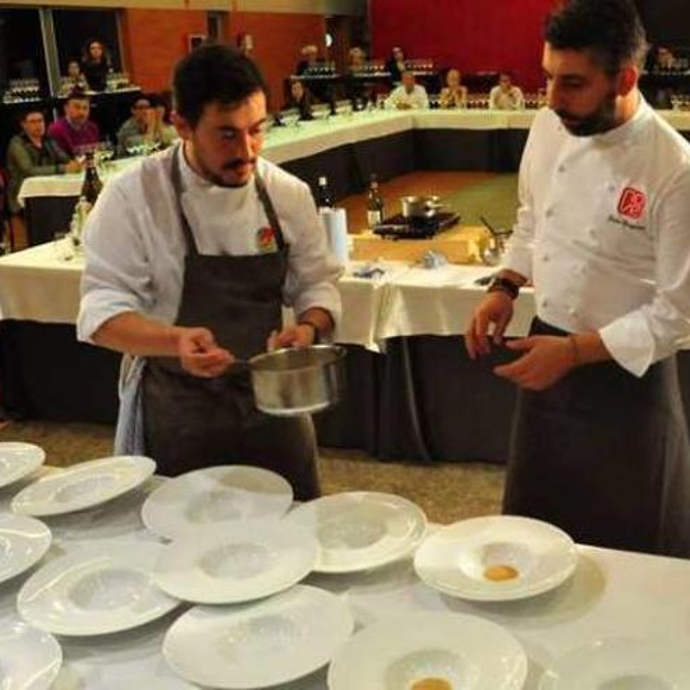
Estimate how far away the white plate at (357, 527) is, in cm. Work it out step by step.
Endpoints: (291, 520), (413, 502)
Actual size ≈ 19.2 cm
Size in pixels = √((413 − 291)² + (520 − 502)²) = 123 px
Focal length ≈ 990 px
Depth = focal length × actual size ÷ size in pixels = 990 × 19.2 ÷ 123 = 154.5 cm
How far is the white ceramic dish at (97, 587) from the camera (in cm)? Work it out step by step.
Endpoints: (16, 609), (153, 575)
Actual size ≈ 19.6 cm
Size in pixels = √((153 − 16)² + (609 − 575)²) = 141 px
Depth = focal length × actual size ÷ size in pixels = 990 × 19.6 ÷ 141 = 137.6 cm
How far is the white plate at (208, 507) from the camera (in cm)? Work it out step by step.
Endpoints: (140, 516), (290, 484)
Actual size ≈ 25.1 cm
Size in pixels = √((290 − 140)² + (516 − 484)²) = 153 px
Depth = focal length × actual size ÷ size in pixels = 990 × 25.1 ÷ 153 = 162.4 cm
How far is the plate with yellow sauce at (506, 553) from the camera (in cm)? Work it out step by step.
Endpoints: (412, 558), (579, 558)
Actual size ≈ 24.3 cm
Size in pixels = 579 − 412 = 167 px
Depth = focal length × actual size ÷ size in pixels = 990 × 24.3 ÷ 167 = 144.1 cm
